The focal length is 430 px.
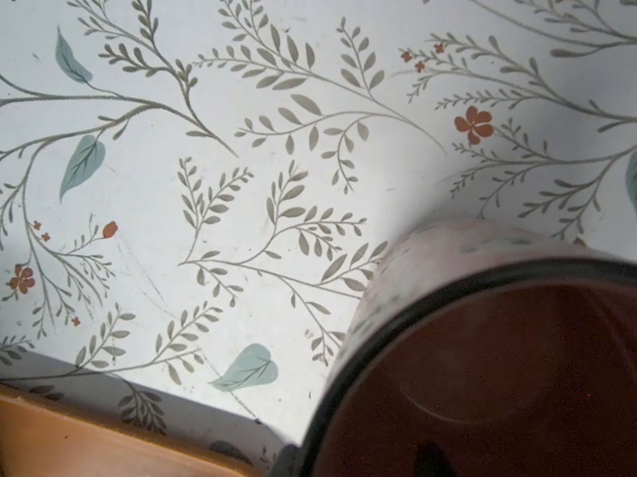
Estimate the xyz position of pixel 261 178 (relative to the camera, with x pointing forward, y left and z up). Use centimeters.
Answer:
(19.3, 2.5, 2.5)

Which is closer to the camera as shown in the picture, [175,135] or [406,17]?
[406,17]

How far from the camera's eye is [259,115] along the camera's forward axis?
191 millimetres

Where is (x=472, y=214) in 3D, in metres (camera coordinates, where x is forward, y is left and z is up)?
(0.175, -0.066, 0.010)

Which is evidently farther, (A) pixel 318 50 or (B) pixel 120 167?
(B) pixel 120 167

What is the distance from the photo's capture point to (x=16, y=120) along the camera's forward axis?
0.215 m

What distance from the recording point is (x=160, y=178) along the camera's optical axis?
203mm

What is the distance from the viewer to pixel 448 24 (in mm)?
171

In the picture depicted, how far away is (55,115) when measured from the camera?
0.211 metres

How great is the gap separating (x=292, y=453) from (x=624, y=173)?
0.533 feet

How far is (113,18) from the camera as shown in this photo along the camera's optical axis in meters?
0.202

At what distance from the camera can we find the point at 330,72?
18.3 cm

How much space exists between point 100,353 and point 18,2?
0.159m

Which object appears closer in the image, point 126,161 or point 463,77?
point 463,77

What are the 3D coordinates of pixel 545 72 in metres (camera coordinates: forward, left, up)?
(0.164, -0.094, 0.064)

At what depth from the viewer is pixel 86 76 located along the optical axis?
0.207m

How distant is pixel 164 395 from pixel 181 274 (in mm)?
54

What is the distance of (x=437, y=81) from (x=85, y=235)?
17.4 centimetres

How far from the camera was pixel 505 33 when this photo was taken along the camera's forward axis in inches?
6.55

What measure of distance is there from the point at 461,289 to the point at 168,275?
170 mm

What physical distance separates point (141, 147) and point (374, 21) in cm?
11.7
